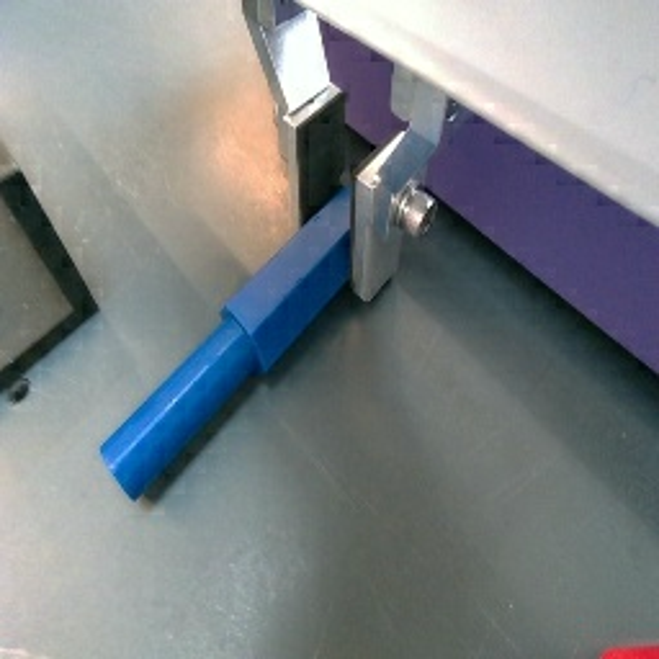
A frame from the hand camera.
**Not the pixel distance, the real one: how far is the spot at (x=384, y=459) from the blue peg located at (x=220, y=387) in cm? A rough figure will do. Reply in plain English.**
The actual distance between the spot at (x=384, y=459) and the blue peg located at (x=220, y=387) is close to 5 cm.

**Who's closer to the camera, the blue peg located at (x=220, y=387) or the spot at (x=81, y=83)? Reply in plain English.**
In the depth comparison of the blue peg located at (x=220, y=387) and the spot at (x=81, y=83), the closer one is the blue peg located at (x=220, y=387).

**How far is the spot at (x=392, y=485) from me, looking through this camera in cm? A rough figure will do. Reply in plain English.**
From where the picture was taken, the spot at (x=392, y=485) is about 12 cm away.

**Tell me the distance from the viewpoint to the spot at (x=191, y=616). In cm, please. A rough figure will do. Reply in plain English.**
The camera is separated from the spot at (x=191, y=616) by 10 cm.

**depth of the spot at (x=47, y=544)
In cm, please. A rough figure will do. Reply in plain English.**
The spot at (x=47, y=544) lies at roughly 11 cm from the camera.

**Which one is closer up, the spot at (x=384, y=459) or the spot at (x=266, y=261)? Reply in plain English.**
When the spot at (x=384, y=459) and the spot at (x=266, y=261) are compared by distance to the camera, the closer is the spot at (x=384, y=459).

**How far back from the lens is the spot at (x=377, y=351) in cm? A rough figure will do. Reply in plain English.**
The camera is separated from the spot at (x=377, y=351) by 14 cm.

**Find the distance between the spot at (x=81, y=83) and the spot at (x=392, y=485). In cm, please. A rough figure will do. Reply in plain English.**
As the crow flies, the spot at (x=81, y=83) to the spot at (x=392, y=485) is 21 cm.

